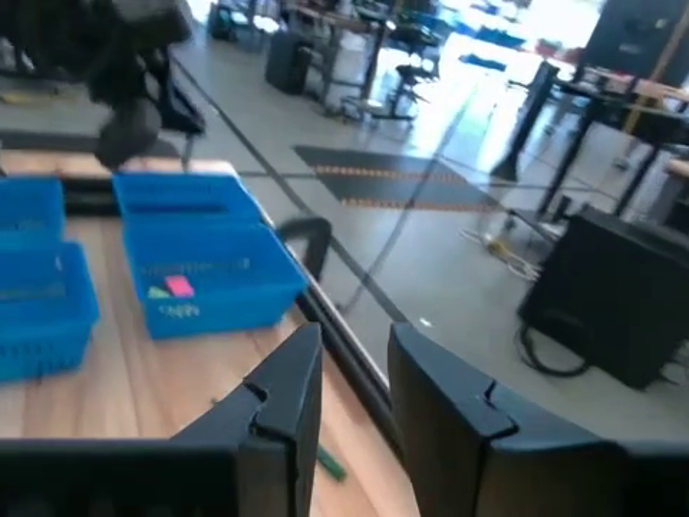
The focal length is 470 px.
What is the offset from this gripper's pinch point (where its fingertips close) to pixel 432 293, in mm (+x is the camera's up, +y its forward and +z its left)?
(-152, 2184, -421)

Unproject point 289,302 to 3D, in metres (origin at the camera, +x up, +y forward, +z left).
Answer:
(-0.041, 0.437, 0.053)

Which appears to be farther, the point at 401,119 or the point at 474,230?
the point at 401,119

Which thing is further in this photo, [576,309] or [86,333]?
[576,309]

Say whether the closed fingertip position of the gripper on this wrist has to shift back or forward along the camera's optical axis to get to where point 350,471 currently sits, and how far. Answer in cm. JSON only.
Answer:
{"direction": "forward", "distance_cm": 23.5}

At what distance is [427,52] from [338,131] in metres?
1.373

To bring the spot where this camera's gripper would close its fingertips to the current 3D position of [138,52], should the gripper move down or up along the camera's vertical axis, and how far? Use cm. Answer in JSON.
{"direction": "up", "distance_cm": 17.9}

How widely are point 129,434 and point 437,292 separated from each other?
209.0 cm

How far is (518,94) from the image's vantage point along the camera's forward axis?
15.916 feet

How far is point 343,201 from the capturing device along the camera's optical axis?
295.8 cm

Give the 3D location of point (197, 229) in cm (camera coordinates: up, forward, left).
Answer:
(3.0, 46.7, 15.0)

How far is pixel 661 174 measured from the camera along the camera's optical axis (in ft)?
8.557

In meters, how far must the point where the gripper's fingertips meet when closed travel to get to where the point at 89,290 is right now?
0.310

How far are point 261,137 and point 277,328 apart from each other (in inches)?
131.79

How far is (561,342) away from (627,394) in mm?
315

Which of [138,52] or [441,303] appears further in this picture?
[441,303]

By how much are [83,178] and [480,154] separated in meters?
4.483

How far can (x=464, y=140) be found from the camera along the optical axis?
4966 millimetres

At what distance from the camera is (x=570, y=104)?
9.994ft

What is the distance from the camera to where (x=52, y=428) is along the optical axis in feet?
0.998

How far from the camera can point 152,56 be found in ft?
1.236

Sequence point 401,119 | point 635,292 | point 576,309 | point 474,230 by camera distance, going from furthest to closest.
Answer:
point 401,119, point 474,230, point 576,309, point 635,292

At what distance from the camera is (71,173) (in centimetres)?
60.1

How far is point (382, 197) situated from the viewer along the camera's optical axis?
319.7 centimetres

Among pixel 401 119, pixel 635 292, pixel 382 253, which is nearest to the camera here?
pixel 635 292

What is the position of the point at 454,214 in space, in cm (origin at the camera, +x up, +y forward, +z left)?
(30.3, 328.5, -75.4)

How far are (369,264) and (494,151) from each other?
2.894 meters
